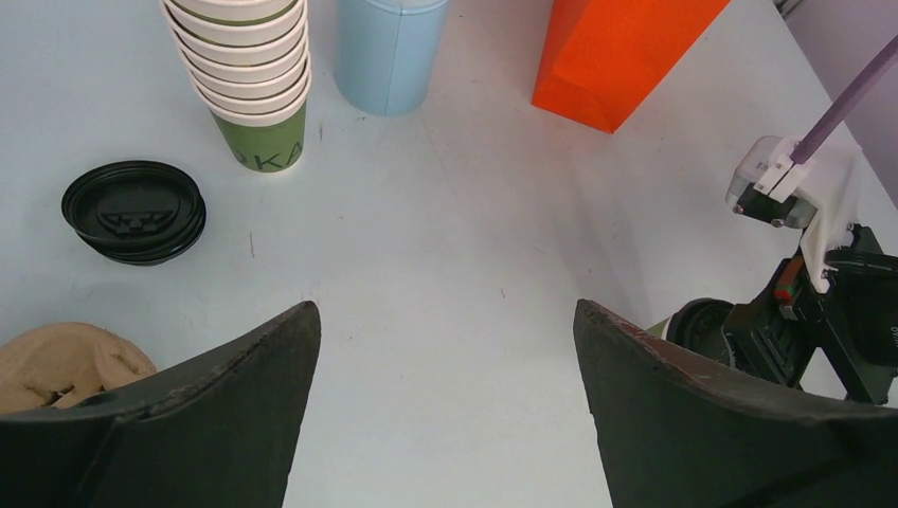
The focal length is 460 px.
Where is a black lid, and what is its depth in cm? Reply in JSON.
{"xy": [132, 203], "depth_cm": 37.1}
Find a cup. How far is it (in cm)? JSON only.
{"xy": [245, 36], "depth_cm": 27.4}
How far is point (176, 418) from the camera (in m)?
0.07
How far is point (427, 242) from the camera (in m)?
0.45
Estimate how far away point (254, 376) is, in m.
0.10
